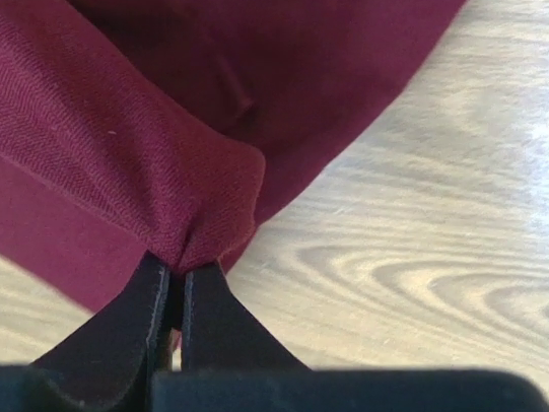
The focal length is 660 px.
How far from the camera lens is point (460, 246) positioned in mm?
248

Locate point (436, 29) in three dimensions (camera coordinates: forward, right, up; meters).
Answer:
(0.215, 0.051, 0.056)

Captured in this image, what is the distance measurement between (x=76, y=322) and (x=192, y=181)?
0.203 metres

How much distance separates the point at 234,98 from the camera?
23.9 cm

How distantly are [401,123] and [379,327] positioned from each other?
0.085 meters

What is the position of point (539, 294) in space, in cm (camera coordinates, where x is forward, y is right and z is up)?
(24.8, 9.3, -3.1)

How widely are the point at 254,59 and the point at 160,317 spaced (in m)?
0.154

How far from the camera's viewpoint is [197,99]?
0.798 feet

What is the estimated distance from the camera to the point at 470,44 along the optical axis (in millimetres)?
219

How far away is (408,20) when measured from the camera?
215 mm

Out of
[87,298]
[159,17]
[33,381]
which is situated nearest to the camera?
[33,381]

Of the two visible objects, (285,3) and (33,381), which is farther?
(285,3)

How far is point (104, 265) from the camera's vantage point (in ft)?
0.959

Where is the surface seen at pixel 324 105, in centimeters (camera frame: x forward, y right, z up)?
(23.3, 1.7, 3.5)

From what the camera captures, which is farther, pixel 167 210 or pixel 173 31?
pixel 173 31

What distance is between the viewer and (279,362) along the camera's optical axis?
3.23 inches

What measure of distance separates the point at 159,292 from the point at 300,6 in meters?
0.144

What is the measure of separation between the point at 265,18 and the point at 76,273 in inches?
5.85

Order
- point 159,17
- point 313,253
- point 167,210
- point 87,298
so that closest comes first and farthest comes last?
point 167,210
point 159,17
point 313,253
point 87,298

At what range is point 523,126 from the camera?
0.225 meters

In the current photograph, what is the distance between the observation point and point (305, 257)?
26.8 cm

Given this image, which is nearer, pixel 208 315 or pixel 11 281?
pixel 208 315

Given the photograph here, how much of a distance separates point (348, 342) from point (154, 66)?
136 millimetres
